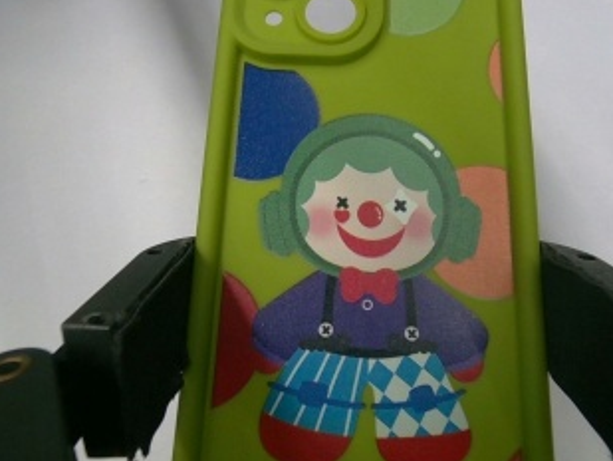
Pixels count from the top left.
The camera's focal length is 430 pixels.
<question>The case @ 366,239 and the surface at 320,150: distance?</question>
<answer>0.8 inches</answer>
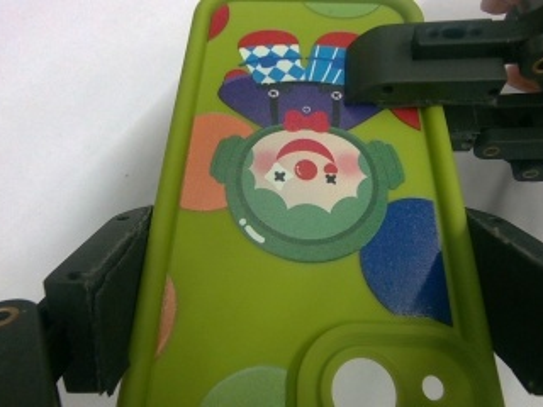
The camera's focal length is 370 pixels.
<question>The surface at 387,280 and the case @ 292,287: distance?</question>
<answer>0.7 inches</answer>
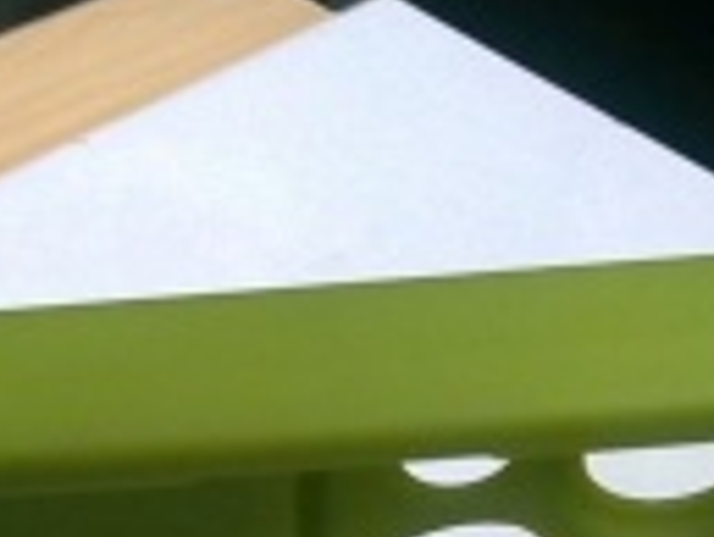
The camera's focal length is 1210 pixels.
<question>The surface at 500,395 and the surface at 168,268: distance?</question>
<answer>13.7 inches</answer>
